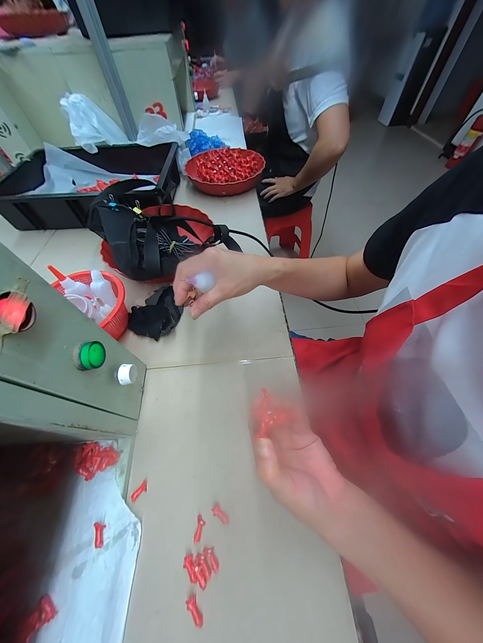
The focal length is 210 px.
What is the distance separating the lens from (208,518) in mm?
254

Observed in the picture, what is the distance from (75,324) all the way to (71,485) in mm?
209

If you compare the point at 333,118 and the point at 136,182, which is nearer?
the point at 136,182

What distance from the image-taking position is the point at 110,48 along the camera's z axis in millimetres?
553

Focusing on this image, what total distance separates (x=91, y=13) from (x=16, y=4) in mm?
1744

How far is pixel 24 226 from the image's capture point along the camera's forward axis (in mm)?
568

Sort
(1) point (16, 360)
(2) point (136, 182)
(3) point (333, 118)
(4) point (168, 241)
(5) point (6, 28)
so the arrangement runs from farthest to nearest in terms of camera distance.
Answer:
(5) point (6, 28), (3) point (333, 118), (2) point (136, 182), (4) point (168, 241), (1) point (16, 360)

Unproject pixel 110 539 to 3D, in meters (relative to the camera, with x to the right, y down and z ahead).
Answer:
(-0.145, 0.241, 0.237)

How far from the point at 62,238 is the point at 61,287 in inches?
11.26

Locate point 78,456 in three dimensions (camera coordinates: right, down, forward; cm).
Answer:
(-20.4, 17.0, 26.9)

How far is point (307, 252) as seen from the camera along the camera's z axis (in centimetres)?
121.5

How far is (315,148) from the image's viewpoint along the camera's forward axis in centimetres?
65.3

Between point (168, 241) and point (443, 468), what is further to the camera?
point (168, 241)

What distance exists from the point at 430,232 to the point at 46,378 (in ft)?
1.239

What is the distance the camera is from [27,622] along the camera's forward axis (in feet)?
0.651

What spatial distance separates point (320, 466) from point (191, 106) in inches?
62.21

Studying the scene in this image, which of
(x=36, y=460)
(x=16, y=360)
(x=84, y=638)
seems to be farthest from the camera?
(x=36, y=460)

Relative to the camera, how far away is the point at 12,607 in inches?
7.99

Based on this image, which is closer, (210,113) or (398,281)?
(398,281)

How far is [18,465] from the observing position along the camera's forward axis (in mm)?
247

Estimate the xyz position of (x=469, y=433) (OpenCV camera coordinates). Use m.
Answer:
(0.179, 0.088, 0.168)

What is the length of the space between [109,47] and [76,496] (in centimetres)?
97.5

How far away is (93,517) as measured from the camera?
9.61 inches
